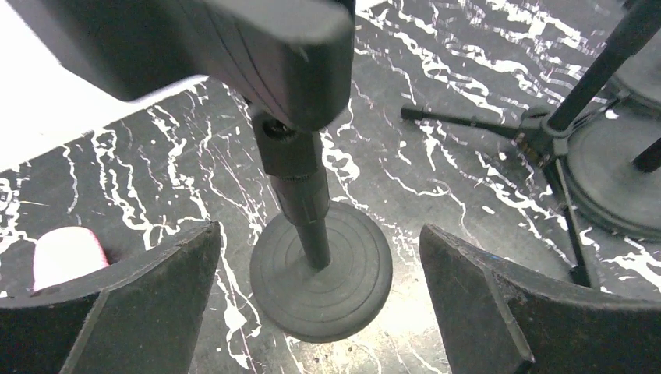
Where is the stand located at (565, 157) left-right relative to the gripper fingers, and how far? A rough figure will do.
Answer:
Approximately 211 mm right.
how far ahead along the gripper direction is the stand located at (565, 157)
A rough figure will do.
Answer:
124 mm forward.
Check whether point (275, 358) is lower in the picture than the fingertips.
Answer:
Yes.
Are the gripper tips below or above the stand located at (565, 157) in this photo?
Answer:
The gripper tips appear below the stand located at (565, 157) in the photo.
